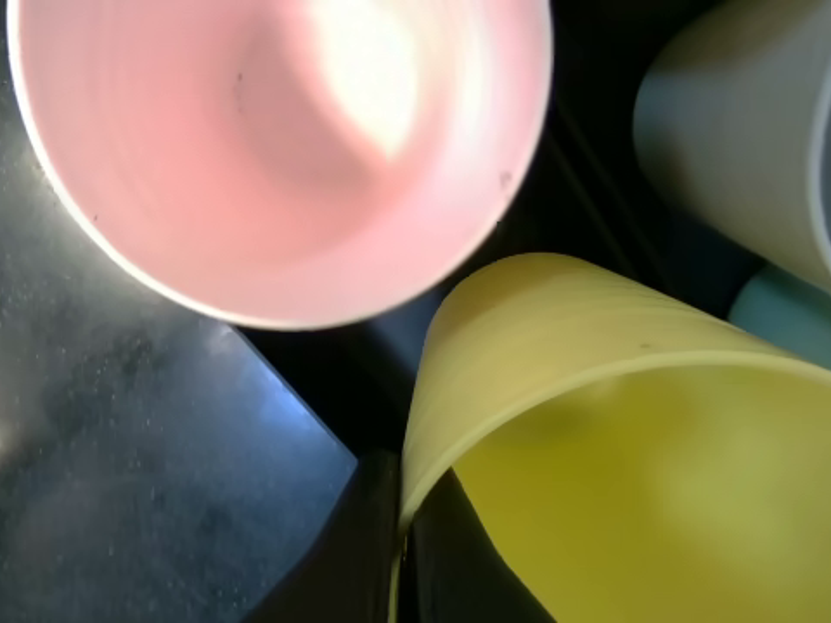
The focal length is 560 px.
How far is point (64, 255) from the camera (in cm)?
16.7
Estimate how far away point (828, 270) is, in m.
0.103
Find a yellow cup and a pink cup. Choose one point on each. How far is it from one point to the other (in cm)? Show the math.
Yellow cup: at (703, 485), depth: about 12.6 cm
Pink cup: at (284, 141), depth: about 15.3 cm
Difference in the image plane: about 13.1 cm
Depth difference = 15.3 - 12.6 = 2.7 cm
Straight-line distance = sqrt(difference in the image plane^2 + depth difference^2) = sqrt(13.1^2 + 2.7^2) = 13.4 cm
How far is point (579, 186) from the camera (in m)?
0.171
